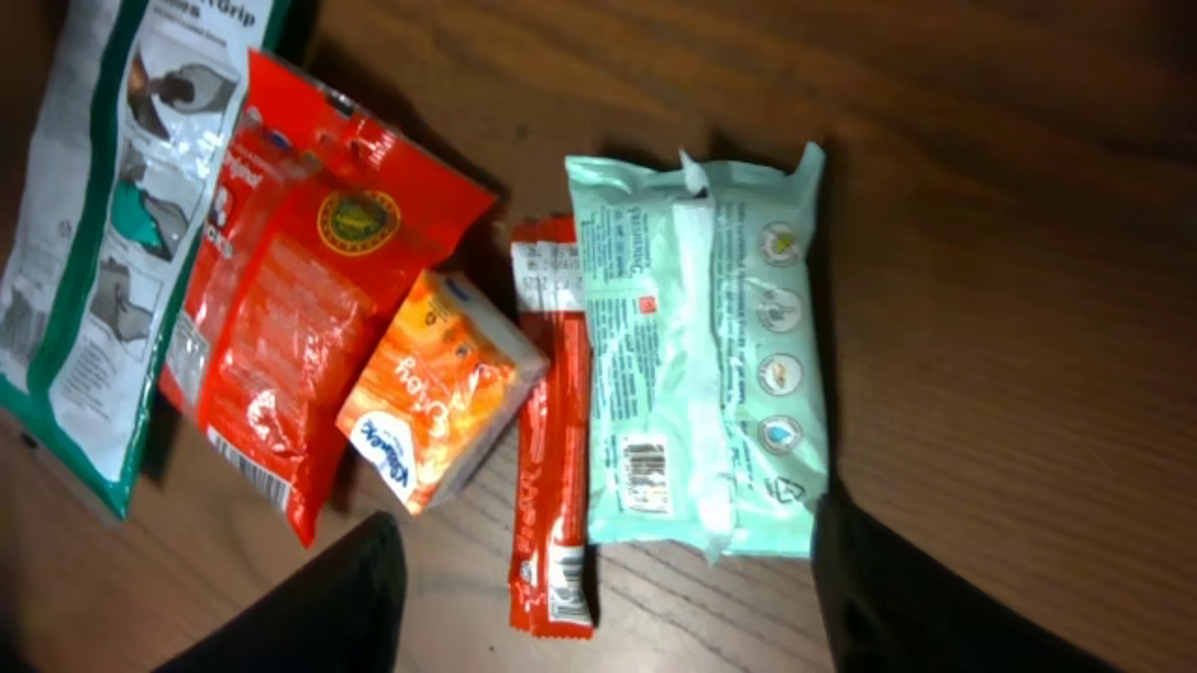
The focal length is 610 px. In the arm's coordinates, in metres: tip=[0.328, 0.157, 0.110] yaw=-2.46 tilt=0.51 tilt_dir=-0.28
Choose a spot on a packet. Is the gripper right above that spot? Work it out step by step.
Packet: pixel (707, 419)
Spot straight below the gripper: (693, 440)
Error right in the picture ≈ 0.004 m
Error up in the picture ≈ 0.007 m
Picture right, in the arm's axes = (cos(yaw), sin(yaw)) = (cos(-2.46), sin(-2.46)) = (-0.777, -0.630)
Picture up, in the arm's axes = (-sin(yaw), cos(yaw)) = (0.630, -0.777)
Move = error right * picture right + error up * picture up = 0.004 * (-0.777, -0.630) + 0.007 * (0.630, -0.777) = (0.001, -0.008) m
Goal = tip + move = (0.328, 0.157) + (0.001, -0.008) = (0.329, 0.149) m
Length of the move = sqrt(0.001^2 + (-0.008)^2) = 0.008 m
Lined up (within 0.02 m)? 0.008 < 0.02, so yes
